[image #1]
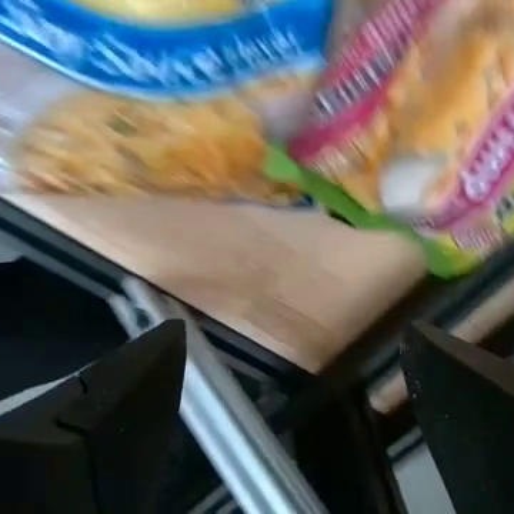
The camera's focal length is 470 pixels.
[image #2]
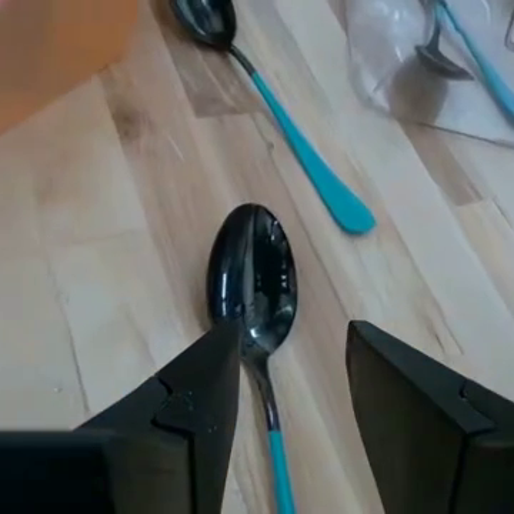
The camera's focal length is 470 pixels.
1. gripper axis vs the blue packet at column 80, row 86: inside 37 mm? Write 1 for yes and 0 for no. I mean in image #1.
0
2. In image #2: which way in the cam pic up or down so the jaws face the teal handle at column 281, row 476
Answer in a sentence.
The gripper should go down.
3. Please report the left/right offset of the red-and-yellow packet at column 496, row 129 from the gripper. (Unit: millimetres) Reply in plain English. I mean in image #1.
Roughly 64 mm to the right for the red-and-yellow packet at column 496, row 129.
